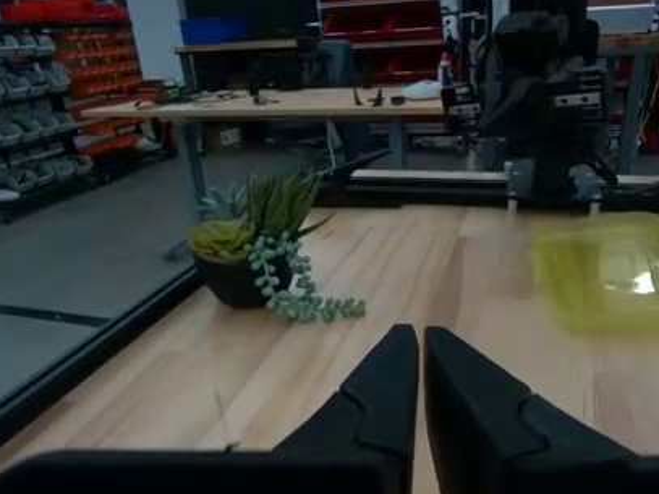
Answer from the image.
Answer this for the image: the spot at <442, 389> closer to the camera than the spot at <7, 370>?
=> Yes.
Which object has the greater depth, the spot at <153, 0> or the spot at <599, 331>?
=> The spot at <153, 0>.
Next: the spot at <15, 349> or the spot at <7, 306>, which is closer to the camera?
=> The spot at <15, 349>.
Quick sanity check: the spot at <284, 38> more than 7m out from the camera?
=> No.
